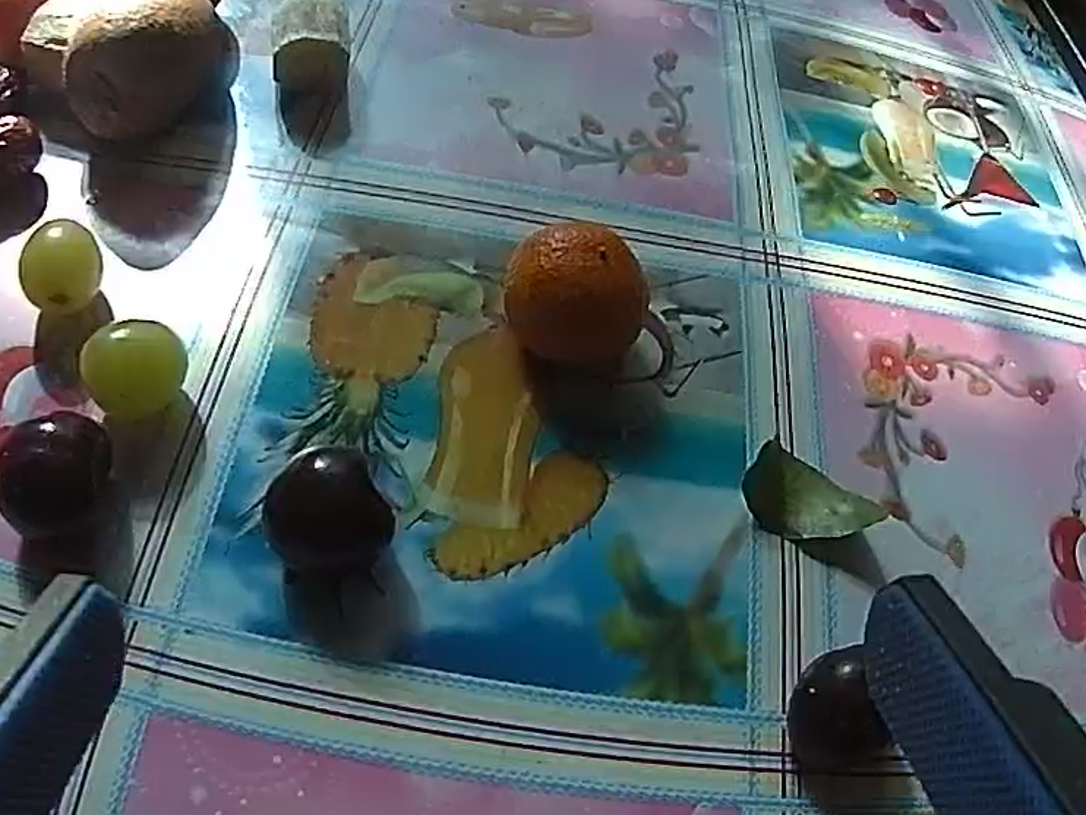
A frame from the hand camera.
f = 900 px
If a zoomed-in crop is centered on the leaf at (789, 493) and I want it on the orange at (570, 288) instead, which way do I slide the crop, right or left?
left
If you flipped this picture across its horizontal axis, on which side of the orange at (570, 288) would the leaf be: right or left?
right
